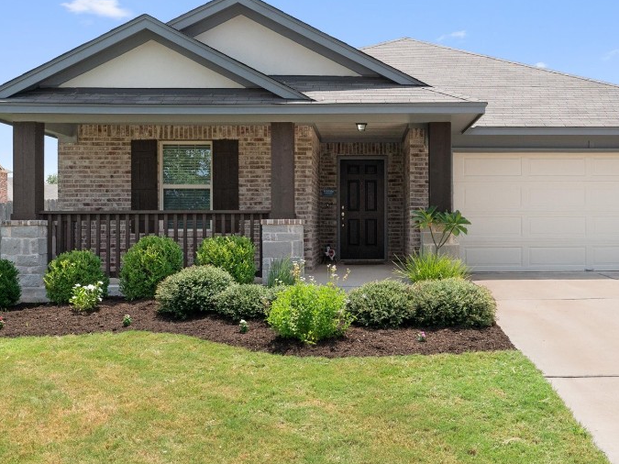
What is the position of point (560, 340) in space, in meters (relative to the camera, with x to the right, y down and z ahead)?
(2.60, 1.13, 5.39)

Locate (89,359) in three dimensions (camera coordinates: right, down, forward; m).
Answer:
(-2.08, 1.22, 5.70)

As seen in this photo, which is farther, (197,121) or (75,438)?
(197,121)

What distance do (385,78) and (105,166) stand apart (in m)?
5.70

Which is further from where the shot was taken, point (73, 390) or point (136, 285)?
point (136, 285)

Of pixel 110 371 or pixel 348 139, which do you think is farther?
pixel 348 139

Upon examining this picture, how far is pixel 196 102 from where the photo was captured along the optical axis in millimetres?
8627

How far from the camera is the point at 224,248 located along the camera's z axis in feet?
26.6

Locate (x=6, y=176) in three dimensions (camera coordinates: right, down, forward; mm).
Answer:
(-23385, -4416, 47279)

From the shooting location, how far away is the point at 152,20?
9.03 meters

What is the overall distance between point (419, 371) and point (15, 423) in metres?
3.02

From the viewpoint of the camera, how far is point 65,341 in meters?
6.39

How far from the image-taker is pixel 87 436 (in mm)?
3924

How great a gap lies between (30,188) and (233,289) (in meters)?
4.28

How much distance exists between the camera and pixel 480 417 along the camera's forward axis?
3.65m

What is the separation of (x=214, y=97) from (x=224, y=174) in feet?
7.74

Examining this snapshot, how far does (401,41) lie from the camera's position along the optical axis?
14824 millimetres

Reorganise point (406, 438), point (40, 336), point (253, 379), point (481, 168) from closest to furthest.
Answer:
1. point (406, 438)
2. point (253, 379)
3. point (40, 336)
4. point (481, 168)

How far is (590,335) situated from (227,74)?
22.0 feet

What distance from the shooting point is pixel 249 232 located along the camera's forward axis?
9.28m

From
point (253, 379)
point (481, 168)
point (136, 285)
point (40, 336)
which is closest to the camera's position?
point (253, 379)

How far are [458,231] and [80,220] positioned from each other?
613 cm

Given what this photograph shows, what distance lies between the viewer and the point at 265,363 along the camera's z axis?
16.9 ft
